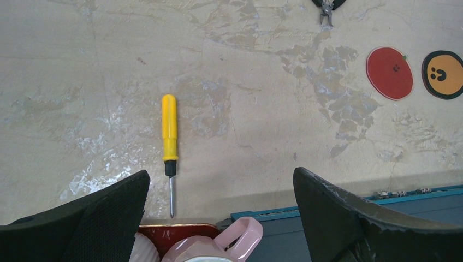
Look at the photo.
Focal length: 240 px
To grasp the red coaster seen at 390,75, the jaws have to slide right.
From the end effector fingertips to the yellow screwdriver seen at 167,103 it is 16.8 cm.
The fingertips would come level with the red coaster seen at 390,75 after a forward move of 23.1 cm.
Measured left/right from the fingertips, the pink cup handle seen at 240,250 sits 1.2 cm to the right.
